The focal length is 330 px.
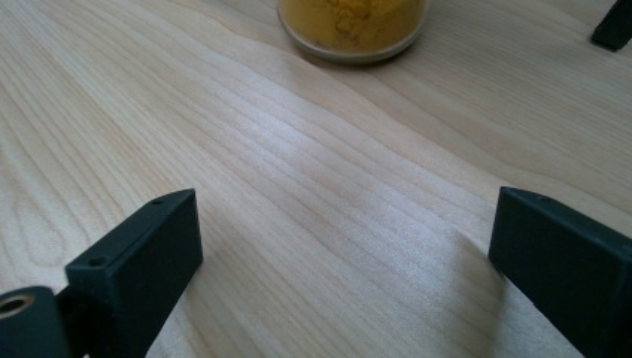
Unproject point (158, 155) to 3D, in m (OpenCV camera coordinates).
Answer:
(-0.079, -0.012, 0.163)

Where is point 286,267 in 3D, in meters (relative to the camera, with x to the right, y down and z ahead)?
(-0.012, 0.037, 0.134)

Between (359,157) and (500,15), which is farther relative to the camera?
(500,15)

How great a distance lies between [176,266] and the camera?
0.274 feet

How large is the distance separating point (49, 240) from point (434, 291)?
16.5cm

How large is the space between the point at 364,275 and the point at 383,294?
0.010m

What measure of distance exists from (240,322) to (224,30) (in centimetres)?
18.1

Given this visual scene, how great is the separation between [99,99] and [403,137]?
17.0cm

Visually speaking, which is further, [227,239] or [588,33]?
[588,33]

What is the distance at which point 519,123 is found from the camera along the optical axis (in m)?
0.173

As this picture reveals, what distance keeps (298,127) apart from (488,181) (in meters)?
0.097

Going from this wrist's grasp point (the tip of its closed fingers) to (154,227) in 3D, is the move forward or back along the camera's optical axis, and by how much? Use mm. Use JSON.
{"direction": "back", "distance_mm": 39}

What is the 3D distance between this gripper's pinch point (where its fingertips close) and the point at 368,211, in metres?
0.038

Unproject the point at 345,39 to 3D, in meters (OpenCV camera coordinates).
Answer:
(0.016, -0.076, 0.177)

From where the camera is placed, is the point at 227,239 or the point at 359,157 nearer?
the point at 227,239

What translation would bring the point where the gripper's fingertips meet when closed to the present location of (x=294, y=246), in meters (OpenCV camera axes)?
(-0.018, 0.022, 0.026)

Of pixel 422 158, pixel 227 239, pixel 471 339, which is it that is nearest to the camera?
pixel 471 339

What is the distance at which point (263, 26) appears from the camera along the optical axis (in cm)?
21.6

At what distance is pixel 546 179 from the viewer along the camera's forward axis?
15.4 centimetres

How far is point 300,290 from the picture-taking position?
0.423ft

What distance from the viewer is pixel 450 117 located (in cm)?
17.5

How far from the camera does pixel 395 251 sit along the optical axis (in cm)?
13.7

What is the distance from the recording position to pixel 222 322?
0.123 metres

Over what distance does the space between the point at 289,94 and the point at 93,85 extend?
0.116 m

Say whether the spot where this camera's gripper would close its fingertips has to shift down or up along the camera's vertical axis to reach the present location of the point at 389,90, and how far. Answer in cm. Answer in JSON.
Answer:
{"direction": "up", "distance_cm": 5.7}

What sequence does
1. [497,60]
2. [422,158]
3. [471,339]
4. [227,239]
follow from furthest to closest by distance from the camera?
[497,60], [422,158], [227,239], [471,339]

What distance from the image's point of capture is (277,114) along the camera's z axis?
0.577 ft
